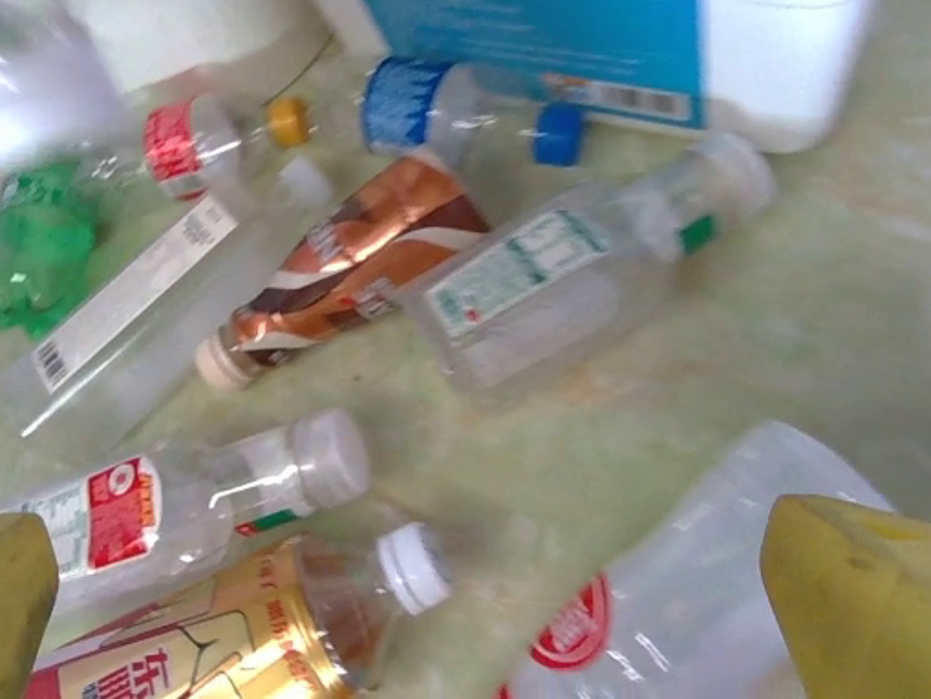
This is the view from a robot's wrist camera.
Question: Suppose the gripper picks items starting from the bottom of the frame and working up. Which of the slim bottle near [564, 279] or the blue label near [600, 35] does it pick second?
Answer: the blue label

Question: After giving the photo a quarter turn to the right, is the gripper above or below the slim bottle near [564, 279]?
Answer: above

